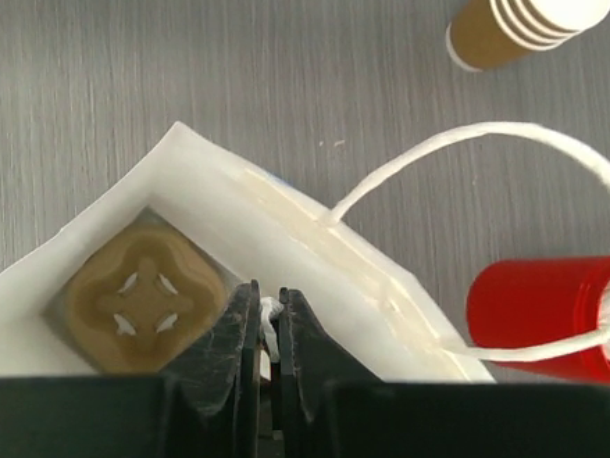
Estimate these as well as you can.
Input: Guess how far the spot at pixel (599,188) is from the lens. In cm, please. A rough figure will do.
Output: 59 centimeters
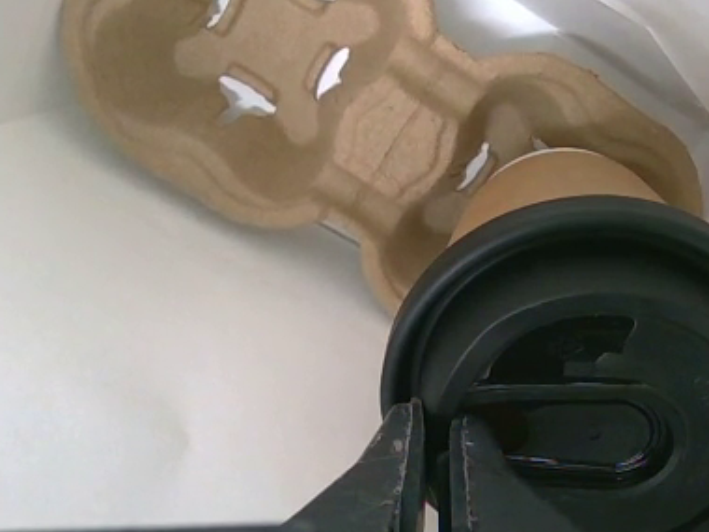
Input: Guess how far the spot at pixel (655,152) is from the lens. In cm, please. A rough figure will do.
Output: 22 centimeters
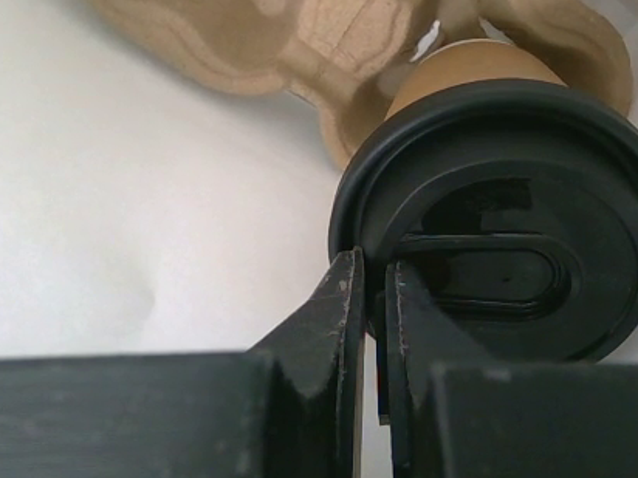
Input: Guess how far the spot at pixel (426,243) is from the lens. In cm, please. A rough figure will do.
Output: 14 centimeters
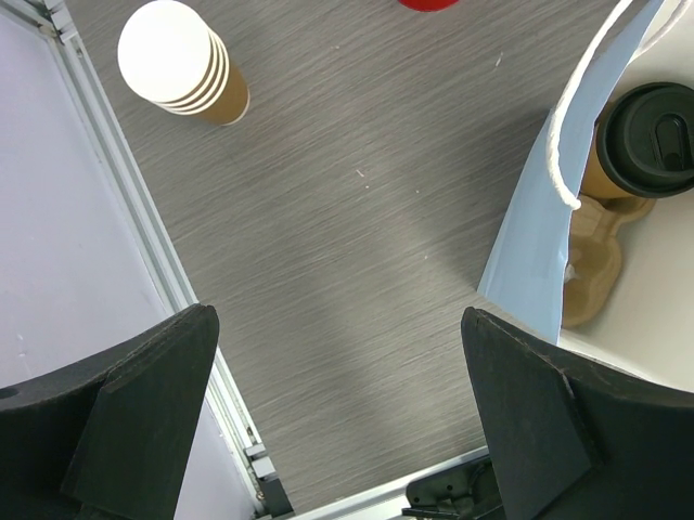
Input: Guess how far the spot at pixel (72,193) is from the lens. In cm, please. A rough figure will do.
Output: 50 centimeters
